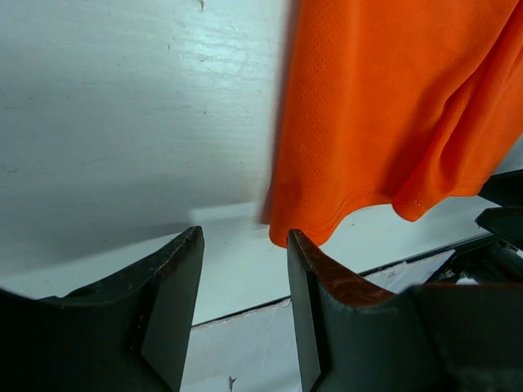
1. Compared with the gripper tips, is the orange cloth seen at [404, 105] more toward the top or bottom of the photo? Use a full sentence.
The orange cloth seen at [404, 105] is closer to the top edge than the gripper tips.
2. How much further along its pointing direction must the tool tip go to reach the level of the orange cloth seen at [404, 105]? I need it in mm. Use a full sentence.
Only counting the approach direction, the orange cloth is forward of the fingertip plane by 59 mm.
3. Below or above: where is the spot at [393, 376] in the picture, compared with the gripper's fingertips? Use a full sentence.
In the picture, the spot at [393, 376] is below the gripper's fingertips.
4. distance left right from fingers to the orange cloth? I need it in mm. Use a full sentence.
Taken left-right from the claw, the orange cloth is located 79 mm right.
